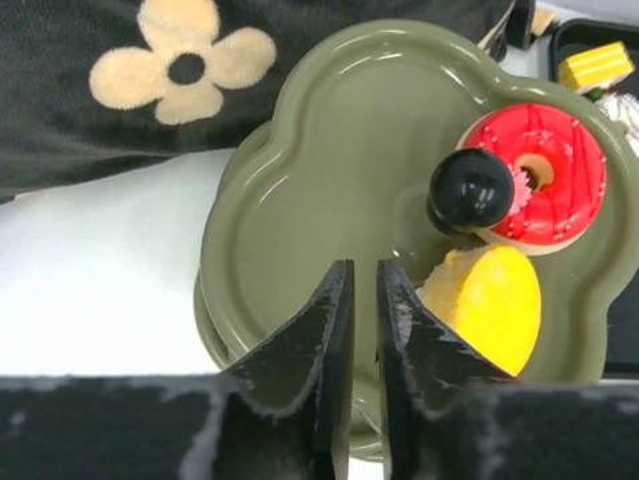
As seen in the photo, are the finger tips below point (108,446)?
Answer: No.
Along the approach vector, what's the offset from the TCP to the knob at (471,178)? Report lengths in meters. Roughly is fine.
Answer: Roughly 0.05 m ahead of the tips.
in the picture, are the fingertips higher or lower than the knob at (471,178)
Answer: In the picture, the fingertips appear lower than the knob at (471,178).
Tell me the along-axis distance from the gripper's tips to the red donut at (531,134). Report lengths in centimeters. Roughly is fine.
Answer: Approx. 10 cm.
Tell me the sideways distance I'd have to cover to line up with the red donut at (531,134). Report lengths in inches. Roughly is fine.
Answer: 3 in to the right to line up with the red donut at (531,134).
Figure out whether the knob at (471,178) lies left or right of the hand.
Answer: For the knob at (471,178), it's right.
